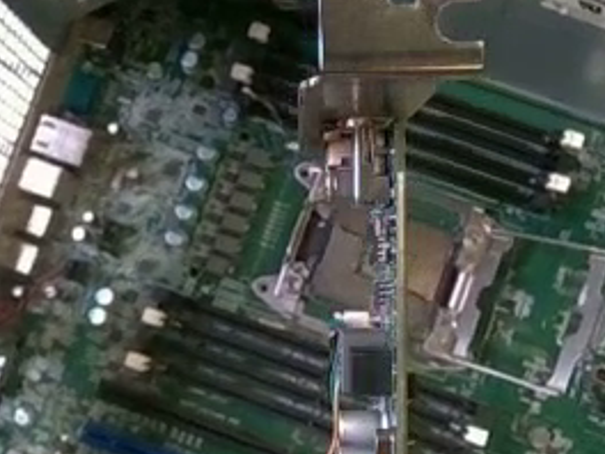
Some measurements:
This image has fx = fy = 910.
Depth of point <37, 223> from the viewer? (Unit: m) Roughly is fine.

Roughly 0.40m.

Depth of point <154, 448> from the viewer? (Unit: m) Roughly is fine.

Roughly 0.39m.

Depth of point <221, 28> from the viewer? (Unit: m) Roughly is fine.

Roughly 0.42m.

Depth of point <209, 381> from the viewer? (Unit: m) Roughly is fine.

Roughly 0.40m.

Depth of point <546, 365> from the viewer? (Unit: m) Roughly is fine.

Roughly 0.39m.

